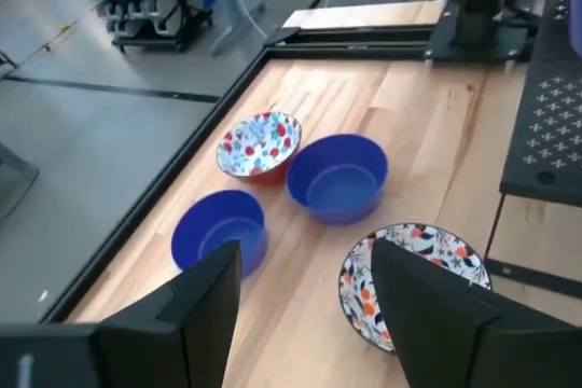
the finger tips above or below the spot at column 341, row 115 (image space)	Below
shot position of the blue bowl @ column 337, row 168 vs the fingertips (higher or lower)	Higher
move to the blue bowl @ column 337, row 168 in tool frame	Right: 6.8 cm, down: 6.6 cm, forward: 35.2 cm
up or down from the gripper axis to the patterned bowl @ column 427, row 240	Down
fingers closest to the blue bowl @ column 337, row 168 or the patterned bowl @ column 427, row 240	The patterned bowl
